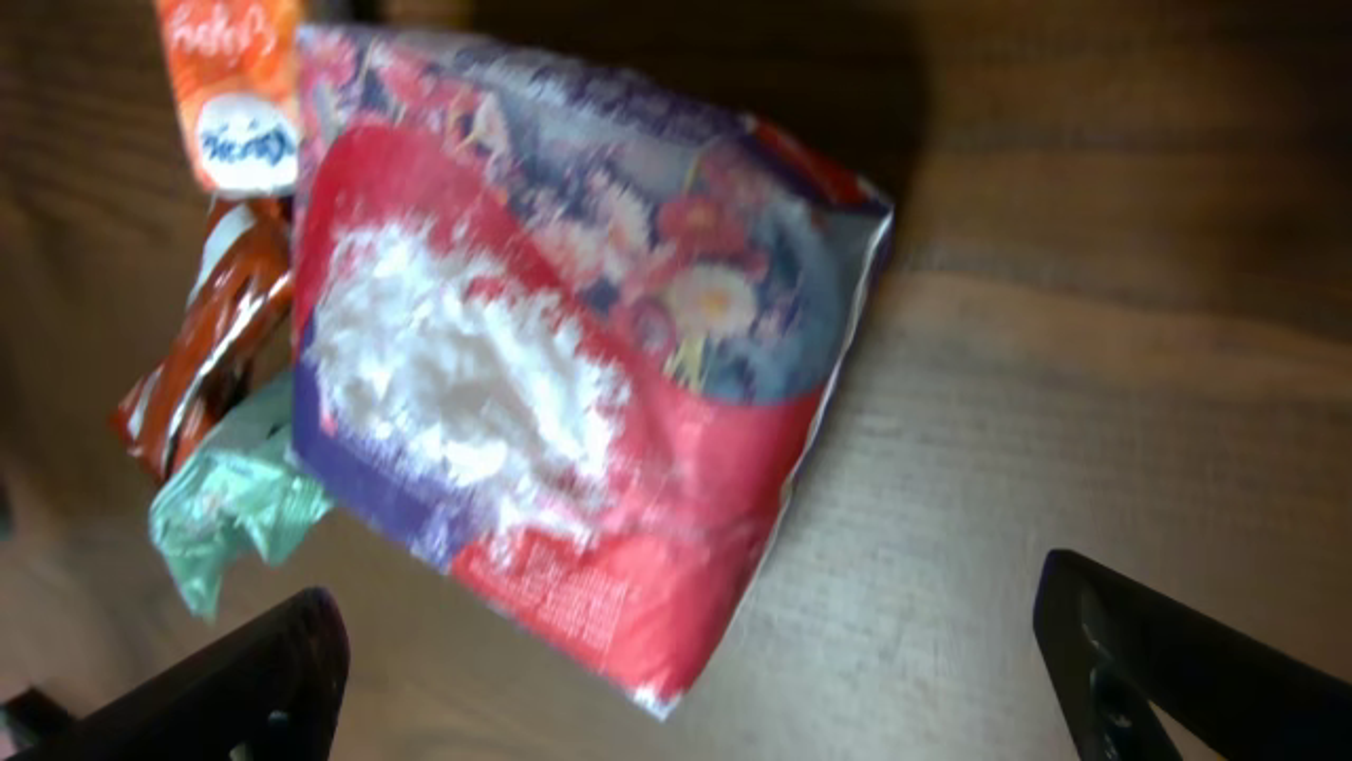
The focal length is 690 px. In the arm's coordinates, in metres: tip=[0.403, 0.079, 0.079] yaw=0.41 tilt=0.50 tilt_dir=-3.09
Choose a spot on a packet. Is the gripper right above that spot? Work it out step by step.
Packet: pixel (588, 256)
Where the gripper would land: (778, 500)
Offset right in the image ≈ -0.033 m
Offset up in the image ≈ 0.048 m
Image right, in the arm's axes = (cos(yaw), sin(yaw)) = (cos(0.41), sin(0.41)) = (0.917, 0.399)
Image up, in the arm's axes = (-sin(yaw), cos(yaw)) = (-0.399, 0.917)
Move = offset right · image right + offset up · image up = -0.033 · (0.917, 0.399) + 0.048 · (-0.399, 0.917) = (-0.049, 0.031) m
Target = tip + move = (0.403, 0.079) + (-0.049, 0.031) = (0.354, 0.110) m
Length of the move = √((-0.049)² + 0.031²) = 0.058 m
Lined up (within 0.02 m)? 0.058 ≥ 0.02, so no
